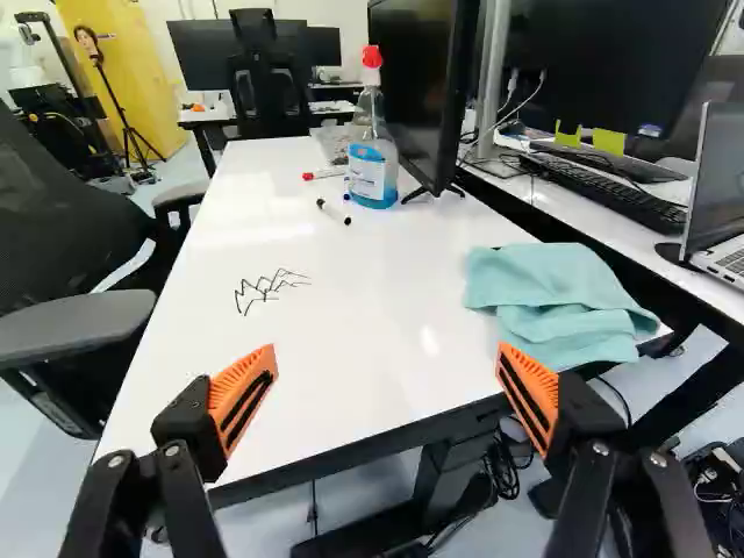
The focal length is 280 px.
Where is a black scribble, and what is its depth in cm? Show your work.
Pixel: (266, 290)
Endpoints: (235, 301), (293, 272)
Apparent span = √((293 - 235)² + (301 - 272)²) = 65 px
Physical span ≈ 8.7 cm
Distance from the camera = focal length × physical span / apparent span = 280 × 8.7 / 65 = 37.5 cm
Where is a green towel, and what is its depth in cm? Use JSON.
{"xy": [557, 301], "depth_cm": 31.6}
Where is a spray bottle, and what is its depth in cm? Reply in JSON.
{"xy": [372, 163], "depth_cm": 53.8}
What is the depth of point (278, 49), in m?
1.144
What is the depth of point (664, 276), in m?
0.404
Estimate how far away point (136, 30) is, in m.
3.055
